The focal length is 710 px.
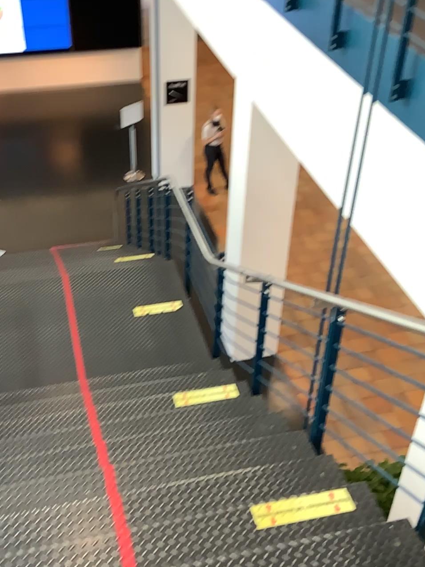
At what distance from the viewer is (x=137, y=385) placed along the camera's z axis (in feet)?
16.0

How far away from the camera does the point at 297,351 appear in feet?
13.5

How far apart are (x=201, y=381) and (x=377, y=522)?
222 centimetres

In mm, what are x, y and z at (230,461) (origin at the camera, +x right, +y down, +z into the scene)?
(86, 851, 3416)

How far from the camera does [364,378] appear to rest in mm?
3044

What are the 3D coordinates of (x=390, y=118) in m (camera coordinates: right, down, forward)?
(1.05, -0.97, 4.21)

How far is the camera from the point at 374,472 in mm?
2946

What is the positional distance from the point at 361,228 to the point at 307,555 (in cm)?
276

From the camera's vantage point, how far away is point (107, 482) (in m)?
2.50

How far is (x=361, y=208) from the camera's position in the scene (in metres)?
4.85

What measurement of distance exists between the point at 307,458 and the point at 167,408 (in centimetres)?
114

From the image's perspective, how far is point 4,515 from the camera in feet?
10.0

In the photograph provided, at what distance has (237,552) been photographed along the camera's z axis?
2.58 metres

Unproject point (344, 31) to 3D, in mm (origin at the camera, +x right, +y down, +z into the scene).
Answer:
(870, -1662, 4665)

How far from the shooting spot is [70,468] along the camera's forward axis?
350 cm
